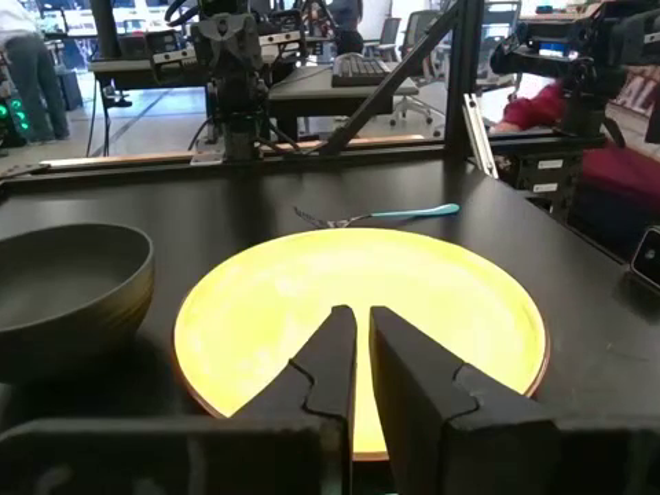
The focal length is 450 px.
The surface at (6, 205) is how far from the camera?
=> 62.0 centimeters
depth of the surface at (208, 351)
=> 31.0 centimeters
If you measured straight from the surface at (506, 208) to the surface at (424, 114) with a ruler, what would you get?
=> 326.2 centimeters
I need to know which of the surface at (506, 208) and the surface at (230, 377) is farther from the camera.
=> the surface at (506, 208)
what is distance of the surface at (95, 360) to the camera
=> 29.2 centimeters
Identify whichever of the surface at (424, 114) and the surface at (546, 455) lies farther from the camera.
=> the surface at (424, 114)
